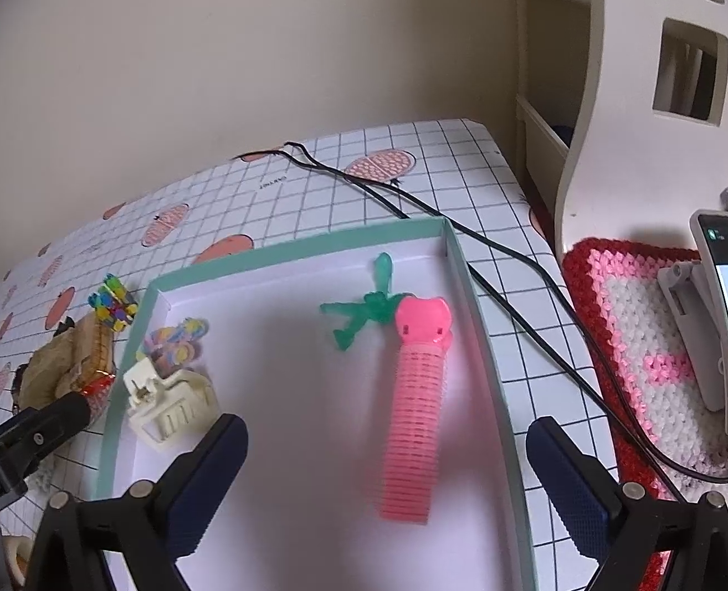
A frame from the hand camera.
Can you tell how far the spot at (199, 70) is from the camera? About 36.2 cm from the camera.
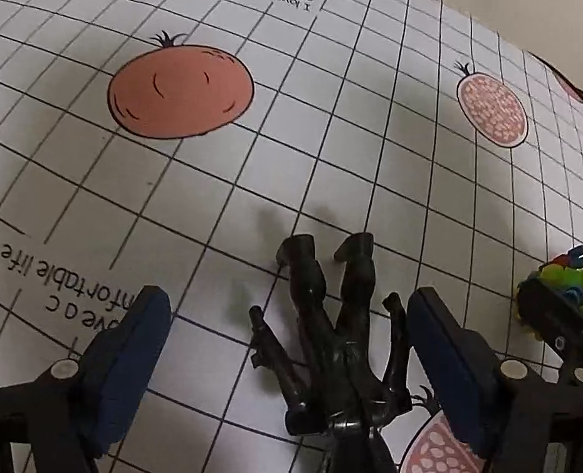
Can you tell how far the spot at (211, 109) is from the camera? About 16.6 cm from the camera.
